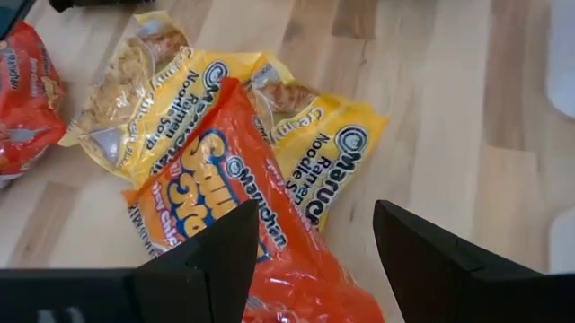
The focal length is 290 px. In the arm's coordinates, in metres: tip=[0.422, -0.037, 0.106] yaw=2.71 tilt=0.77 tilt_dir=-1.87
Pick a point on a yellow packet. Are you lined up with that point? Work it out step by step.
Yellow packet: pixel (322, 128)
Going straight down, the gripper lands at: (328, 248)
Error right in the picture ~ 0.001 m
Error up in the picture ~ 0.080 m
Picture right, in the arm's axes = (cos(yaw), sin(yaw)) = (cos(2.71), sin(2.71)) = (-0.908, 0.418)
Picture up, in the arm's axes = (-sin(yaw), cos(yaw)) = (-0.418, -0.908)
Move = error right * picture right + error up * picture up = 0.001 * (-0.908, 0.418) + 0.080 * (-0.418, -0.908) = (-0.034, -0.072) m
New position = tip + move = (0.422, -0.037) + (-0.034, -0.072) = (0.388, -0.109) m
Distance to move = sqrt((-0.034)**2 + (-0.072)**2) = 0.080 m
Lined up (within 0.02 m)? 0.080 >= 0.02, so no
